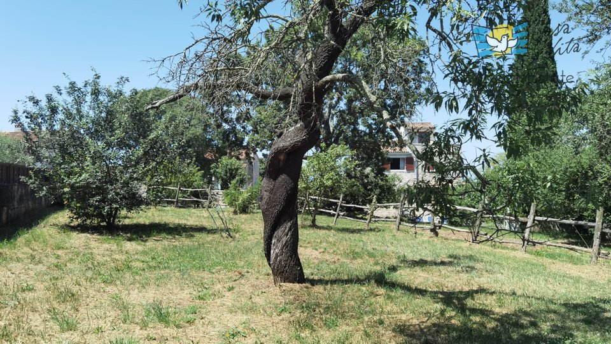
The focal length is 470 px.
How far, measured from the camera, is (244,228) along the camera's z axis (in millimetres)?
17188

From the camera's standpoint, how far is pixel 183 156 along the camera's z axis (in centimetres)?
1580

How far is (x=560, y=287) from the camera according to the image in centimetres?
941

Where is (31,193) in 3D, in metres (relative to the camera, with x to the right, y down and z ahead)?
(-10.15, 0.79, 17.38)

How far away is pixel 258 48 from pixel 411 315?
4589 millimetres

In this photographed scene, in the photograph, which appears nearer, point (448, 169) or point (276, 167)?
point (448, 169)

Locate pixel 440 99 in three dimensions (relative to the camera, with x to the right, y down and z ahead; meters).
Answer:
(1.39, -0.74, 4.82)

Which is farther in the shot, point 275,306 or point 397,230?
point 397,230

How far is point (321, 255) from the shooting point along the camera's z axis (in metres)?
11.9

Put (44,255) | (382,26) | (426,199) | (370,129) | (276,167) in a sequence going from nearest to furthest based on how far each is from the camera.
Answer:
(426,199)
(382,26)
(276,167)
(44,255)
(370,129)

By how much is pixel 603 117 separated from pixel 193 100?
1452 centimetres

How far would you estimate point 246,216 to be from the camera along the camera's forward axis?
21.2m

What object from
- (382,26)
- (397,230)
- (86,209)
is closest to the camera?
(382,26)

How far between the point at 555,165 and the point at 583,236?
16.9 feet

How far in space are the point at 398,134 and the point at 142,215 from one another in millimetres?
15323

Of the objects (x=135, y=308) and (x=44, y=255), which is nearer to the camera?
(x=135, y=308)

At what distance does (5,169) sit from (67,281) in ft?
31.4

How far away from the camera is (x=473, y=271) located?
1064cm

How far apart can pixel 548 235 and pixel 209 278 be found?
17.7m

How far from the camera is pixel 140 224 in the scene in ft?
51.8

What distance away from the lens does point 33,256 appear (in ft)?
32.1

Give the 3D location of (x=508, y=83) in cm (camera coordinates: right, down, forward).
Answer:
(219, -95, 507)

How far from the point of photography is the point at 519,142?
536 cm
